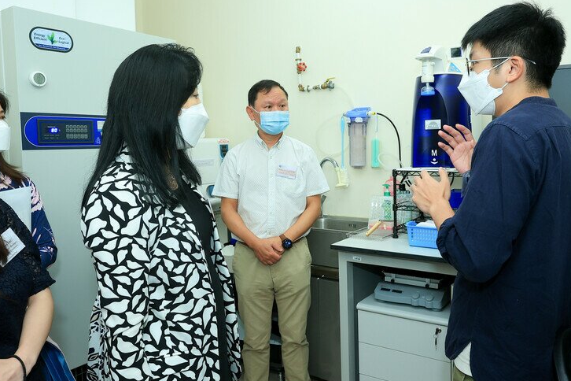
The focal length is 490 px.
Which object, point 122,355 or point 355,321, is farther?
point 355,321

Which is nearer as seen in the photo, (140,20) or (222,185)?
(222,185)

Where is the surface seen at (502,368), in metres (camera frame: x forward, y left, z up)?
(1.19, -0.53, -0.44)

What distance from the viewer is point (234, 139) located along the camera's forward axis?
348cm

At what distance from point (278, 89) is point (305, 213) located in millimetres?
645

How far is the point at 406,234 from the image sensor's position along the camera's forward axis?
2352mm

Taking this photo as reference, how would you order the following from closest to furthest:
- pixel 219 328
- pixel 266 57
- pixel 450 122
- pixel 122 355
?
pixel 122 355, pixel 219 328, pixel 450 122, pixel 266 57

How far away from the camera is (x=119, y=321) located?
3.32ft

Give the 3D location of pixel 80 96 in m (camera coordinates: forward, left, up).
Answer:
(2.24, 0.94, 0.43)

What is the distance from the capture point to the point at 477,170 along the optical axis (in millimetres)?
1163

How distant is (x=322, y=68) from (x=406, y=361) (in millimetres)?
1768

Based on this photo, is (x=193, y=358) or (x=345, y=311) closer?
(x=193, y=358)

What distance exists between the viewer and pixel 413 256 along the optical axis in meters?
1.98

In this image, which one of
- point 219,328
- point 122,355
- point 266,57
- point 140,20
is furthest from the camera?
point 140,20

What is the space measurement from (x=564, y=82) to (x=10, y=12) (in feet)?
7.37

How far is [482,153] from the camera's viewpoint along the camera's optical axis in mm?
1169

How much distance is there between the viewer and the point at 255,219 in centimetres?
247

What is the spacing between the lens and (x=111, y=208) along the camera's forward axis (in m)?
1.02

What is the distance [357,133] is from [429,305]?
1.15 meters

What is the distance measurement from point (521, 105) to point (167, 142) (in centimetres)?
86

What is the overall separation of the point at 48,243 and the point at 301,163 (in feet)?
4.08

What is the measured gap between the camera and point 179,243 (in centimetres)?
110

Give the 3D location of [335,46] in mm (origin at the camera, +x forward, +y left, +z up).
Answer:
(2940, -299, 864)
